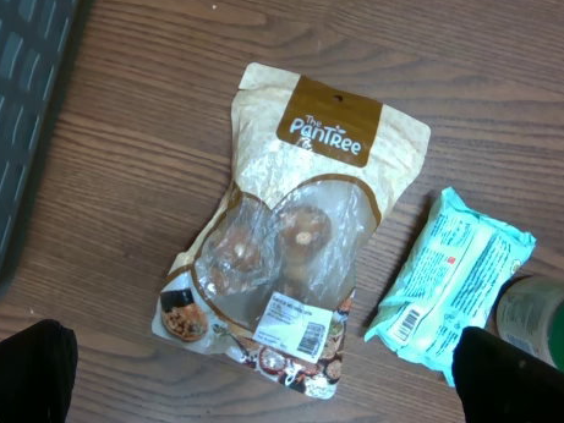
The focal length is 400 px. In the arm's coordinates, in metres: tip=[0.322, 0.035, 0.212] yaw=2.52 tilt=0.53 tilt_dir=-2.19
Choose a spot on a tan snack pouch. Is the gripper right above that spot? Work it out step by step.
Tan snack pouch: at (255, 302)
Spot straight below the gripper: (260, 271)
Gap right in the image ≈ -0.003 m
Gap up in the image ≈ -0.022 m
Image right, in the arm's axes = (cos(yaw), sin(yaw)) = (cos(2.52), sin(2.52)) = (-0.813, 0.582)
Image up, in the arm's axes = (-sin(yaw), cos(yaw)) = (-0.582, -0.813)
Move = gap right × image right + gap up × image up = -0.003 × (-0.813, 0.582) + (-0.022) × (-0.582, -0.813) = (0.015, 0.016) m
New position = tip + move = (0.322, 0.035) + (0.015, 0.016) = (0.337, 0.051) m
Distance to move = √(0.015² + 0.016²) = 0.022 m
Lined up (within 0.02 m)? 0.022 ≥ 0.02, so no
